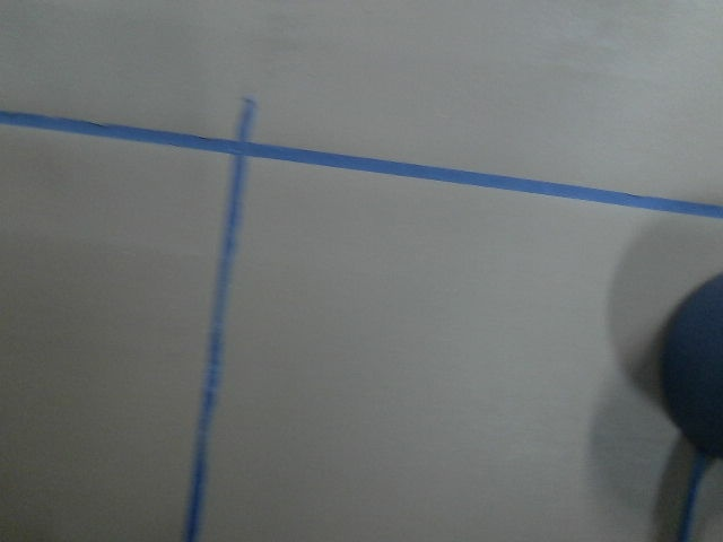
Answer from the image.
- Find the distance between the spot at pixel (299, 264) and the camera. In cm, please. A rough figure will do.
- It's about 40 centimeters away.
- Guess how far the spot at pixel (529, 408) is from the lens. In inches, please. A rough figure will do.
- About 17 inches.
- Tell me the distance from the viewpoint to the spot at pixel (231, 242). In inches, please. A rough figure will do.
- The depth is 15 inches.
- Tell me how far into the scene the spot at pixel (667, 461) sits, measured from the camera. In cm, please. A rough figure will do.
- 43 centimeters, roughly.
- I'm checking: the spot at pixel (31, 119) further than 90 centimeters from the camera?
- No.
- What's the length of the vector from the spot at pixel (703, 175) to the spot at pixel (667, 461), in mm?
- Estimated: 234 millimeters.
